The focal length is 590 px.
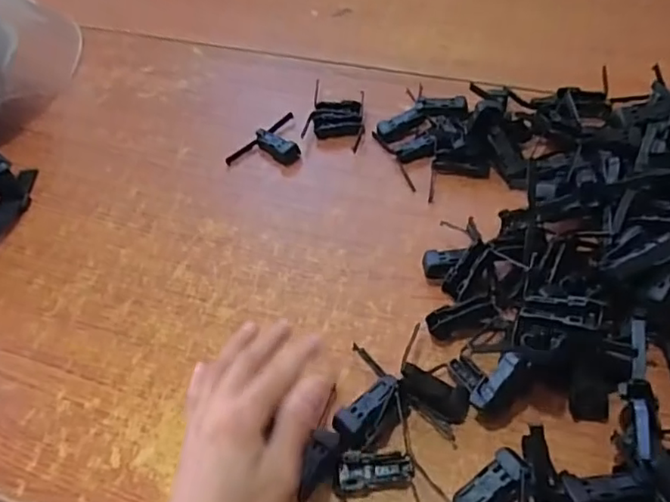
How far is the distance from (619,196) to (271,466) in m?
0.305

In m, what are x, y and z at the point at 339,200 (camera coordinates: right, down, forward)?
(0.004, -0.044, 0.510)

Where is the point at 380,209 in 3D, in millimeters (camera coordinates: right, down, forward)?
(39, -35, 498)

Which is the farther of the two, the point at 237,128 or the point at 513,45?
the point at 513,45

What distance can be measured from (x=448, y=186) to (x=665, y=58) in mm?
292

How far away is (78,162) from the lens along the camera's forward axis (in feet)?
1.878

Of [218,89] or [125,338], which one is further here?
[218,89]

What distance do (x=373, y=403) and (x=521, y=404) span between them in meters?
0.096

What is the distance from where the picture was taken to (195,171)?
55.0 cm

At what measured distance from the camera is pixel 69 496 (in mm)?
366

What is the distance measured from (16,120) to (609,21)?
25.30 inches

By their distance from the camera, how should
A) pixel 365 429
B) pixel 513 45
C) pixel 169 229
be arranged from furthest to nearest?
pixel 513 45 → pixel 169 229 → pixel 365 429

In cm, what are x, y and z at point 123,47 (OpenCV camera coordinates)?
(-25.0, -24.1, 69.2)

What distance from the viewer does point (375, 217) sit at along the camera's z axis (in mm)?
493

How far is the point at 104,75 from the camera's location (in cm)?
66.0

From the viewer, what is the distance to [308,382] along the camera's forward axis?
330mm

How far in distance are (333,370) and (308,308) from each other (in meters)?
0.056

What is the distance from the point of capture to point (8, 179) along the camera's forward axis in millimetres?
538

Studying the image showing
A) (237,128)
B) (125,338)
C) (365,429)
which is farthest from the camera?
(237,128)

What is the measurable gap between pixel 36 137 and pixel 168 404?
0.354 meters

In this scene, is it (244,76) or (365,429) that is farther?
(244,76)

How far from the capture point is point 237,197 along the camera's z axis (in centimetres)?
52.3

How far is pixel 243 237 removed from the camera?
0.493 m
